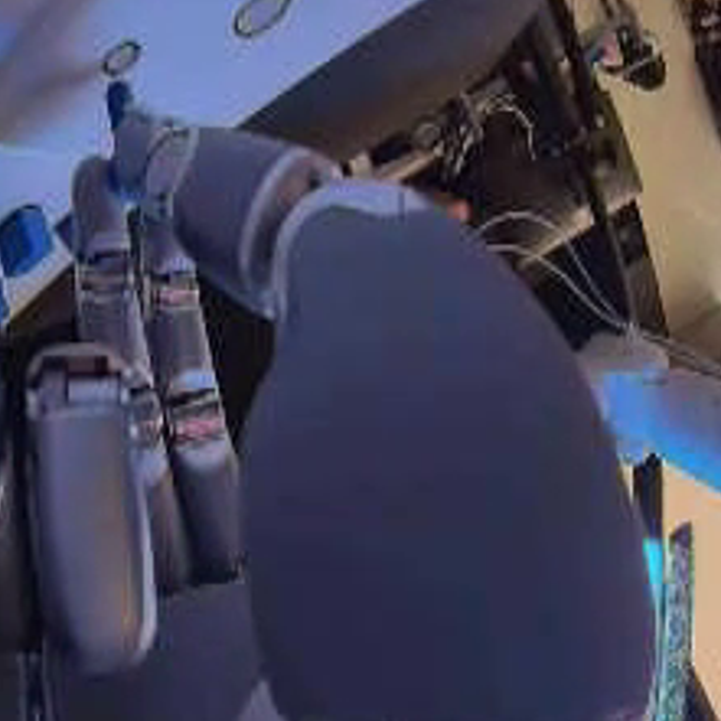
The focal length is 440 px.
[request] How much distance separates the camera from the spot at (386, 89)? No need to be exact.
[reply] Roughly 363mm from the viewpoint.
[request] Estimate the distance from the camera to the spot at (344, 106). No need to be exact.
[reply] 333mm or so.
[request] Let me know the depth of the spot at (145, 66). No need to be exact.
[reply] The depth is 115mm.
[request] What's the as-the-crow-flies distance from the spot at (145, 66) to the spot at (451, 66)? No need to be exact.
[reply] Straight line: 390mm.
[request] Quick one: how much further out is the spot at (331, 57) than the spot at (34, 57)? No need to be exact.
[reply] Just about 140mm.
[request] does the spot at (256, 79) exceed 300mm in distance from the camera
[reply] No.
